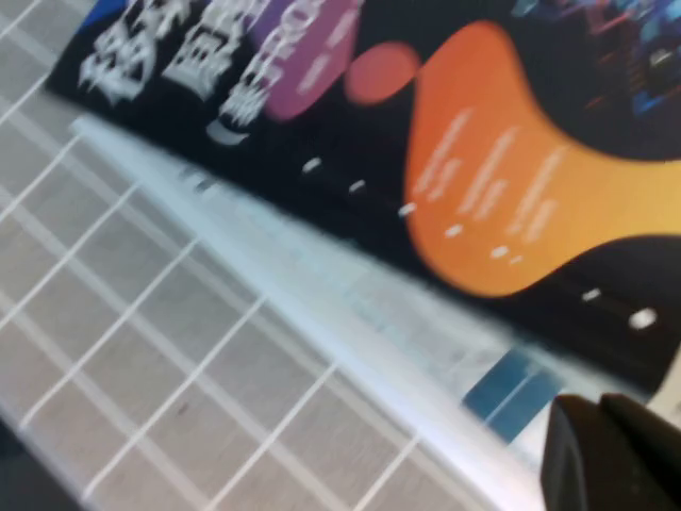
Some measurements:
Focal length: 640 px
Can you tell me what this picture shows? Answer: A blurry close-up of a black printed item with colourful shapes, above a white item on a checked cloth, with a dark gripper part at the lower right.
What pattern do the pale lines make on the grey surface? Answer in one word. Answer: Grid
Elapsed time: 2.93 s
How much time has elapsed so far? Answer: 2.93 seconds
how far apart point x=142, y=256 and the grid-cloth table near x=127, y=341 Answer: 4cm
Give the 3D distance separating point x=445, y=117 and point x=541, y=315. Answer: 7cm
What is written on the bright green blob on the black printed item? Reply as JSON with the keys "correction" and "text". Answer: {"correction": "There is no bright green blob; the large blob is orange", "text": "too blurry to read"}
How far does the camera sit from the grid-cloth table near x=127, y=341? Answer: 31cm
